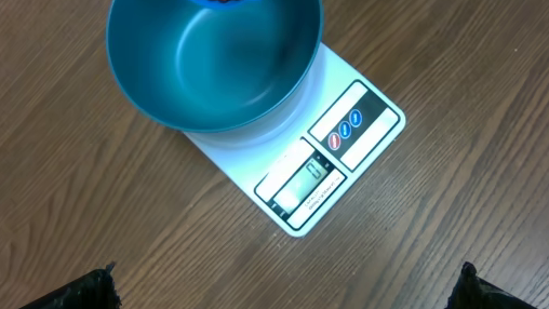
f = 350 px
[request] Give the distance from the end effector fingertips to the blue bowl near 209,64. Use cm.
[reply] 27.7 cm
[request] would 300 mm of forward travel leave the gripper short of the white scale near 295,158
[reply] nope
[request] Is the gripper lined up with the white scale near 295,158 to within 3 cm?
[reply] nope
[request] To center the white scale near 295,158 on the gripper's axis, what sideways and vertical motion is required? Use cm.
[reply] right 0.6 cm and down 6.3 cm
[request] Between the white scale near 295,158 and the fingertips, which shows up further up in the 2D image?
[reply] the white scale near 295,158
